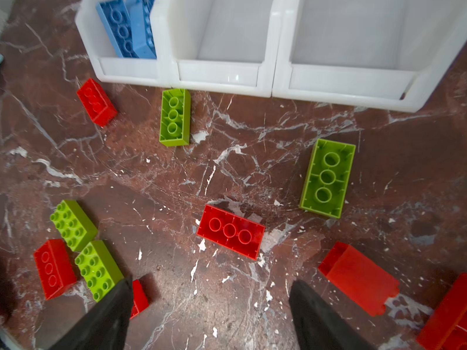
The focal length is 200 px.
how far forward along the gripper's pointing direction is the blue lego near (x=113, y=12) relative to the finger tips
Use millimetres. 250 millimeters
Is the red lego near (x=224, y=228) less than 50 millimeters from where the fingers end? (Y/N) N
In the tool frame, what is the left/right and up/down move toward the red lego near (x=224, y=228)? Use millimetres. right by 19 millimeters / down by 49 millimeters
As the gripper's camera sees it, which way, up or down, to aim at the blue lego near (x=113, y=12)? up
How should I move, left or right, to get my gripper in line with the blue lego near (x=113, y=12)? left
